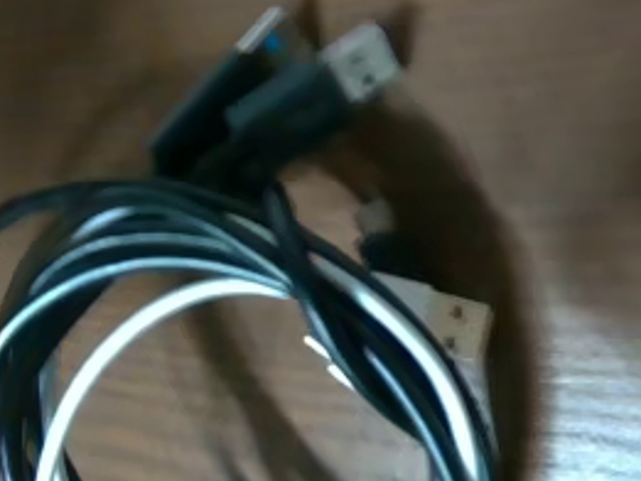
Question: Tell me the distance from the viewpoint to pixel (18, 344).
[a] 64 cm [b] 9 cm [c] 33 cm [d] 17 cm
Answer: d

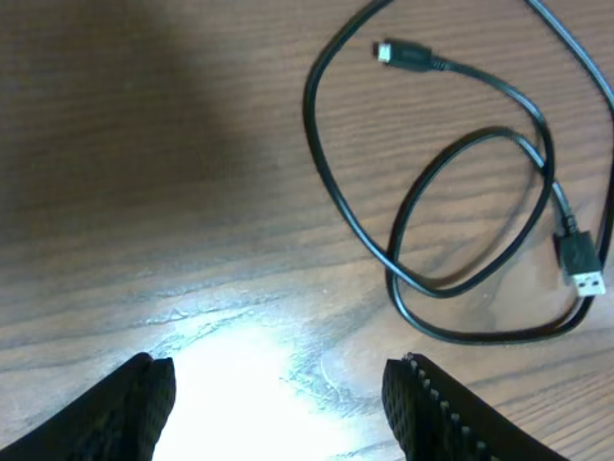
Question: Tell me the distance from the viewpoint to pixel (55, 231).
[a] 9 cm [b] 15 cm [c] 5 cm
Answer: b

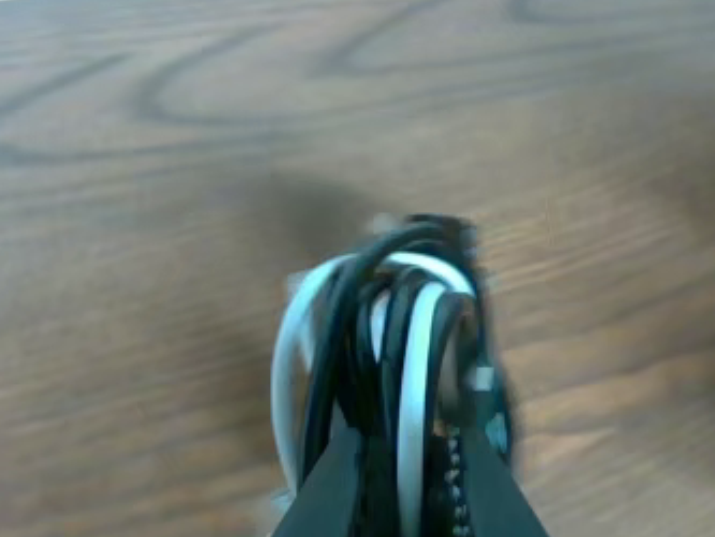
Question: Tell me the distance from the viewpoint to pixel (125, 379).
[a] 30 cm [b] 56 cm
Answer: a

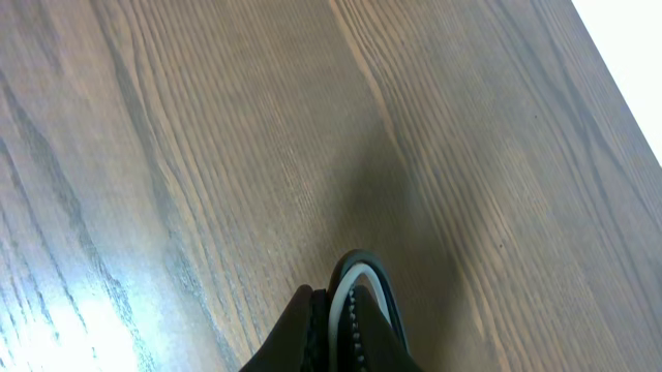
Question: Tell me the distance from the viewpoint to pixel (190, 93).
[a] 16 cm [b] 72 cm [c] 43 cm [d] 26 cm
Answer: d

